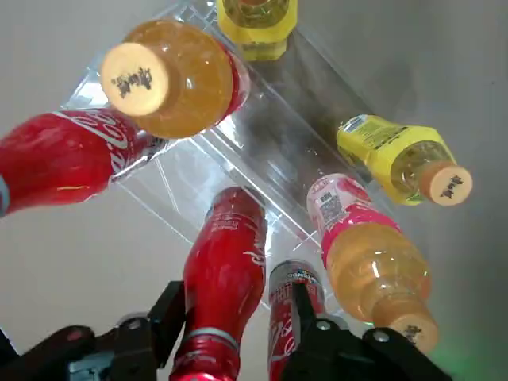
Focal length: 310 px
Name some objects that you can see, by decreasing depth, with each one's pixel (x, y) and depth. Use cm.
- yellow label bottle: [413, 163], 23.5 cm
- red Coca-Cola can: [282, 344], 21.9 cm
- yellow label bottle: [261, 28], 21.8 cm
- pink label juice bottle: [376, 275], 19.2 cm

